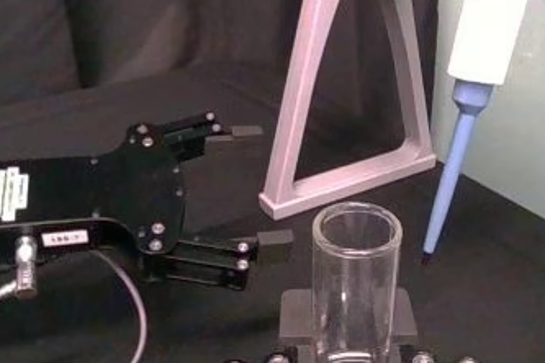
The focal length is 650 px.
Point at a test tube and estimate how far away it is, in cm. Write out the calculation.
Position in the image: (355, 234)
Edge pixels: (315, 321), (391, 321)
Apparent size = 391 - 315 = 76 px
Actual size ≈ 1.7 cm
Distance = focal length · actual size / apparent size = 650 · 1.7 / 76 = 14.5 cm
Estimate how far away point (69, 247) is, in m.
0.31
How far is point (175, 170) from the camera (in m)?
0.34
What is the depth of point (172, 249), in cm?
30.8
